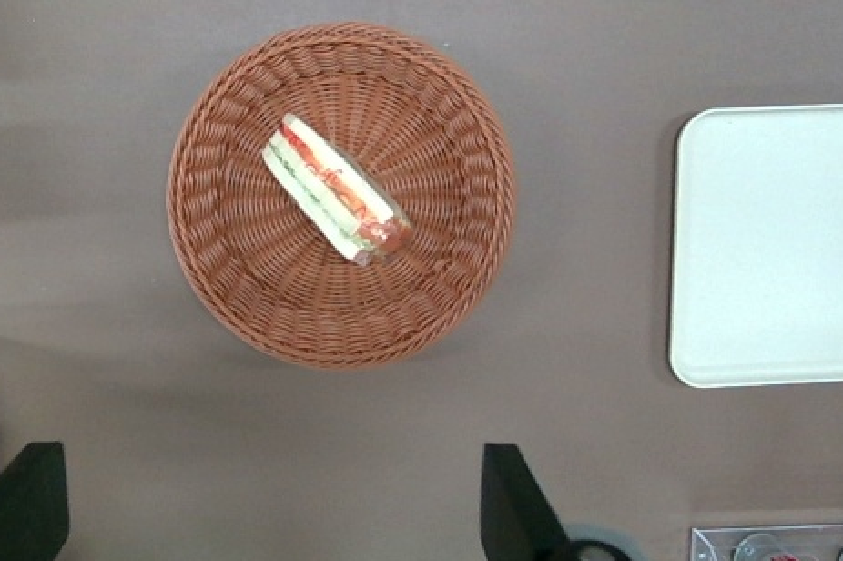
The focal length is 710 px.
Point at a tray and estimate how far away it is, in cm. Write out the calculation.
Pixel: (791, 265)
Endpoints: (790, 108), (790, 381)
Apparent span = 381 - 108 = 273 px
Real span ≈ 25.2 cm
Depth = focal length · real span / apparent span = 710 · 25.2 / 273 = 65.5 cm
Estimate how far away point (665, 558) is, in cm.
72.5
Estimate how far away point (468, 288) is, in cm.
58.1
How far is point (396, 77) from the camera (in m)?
0.58
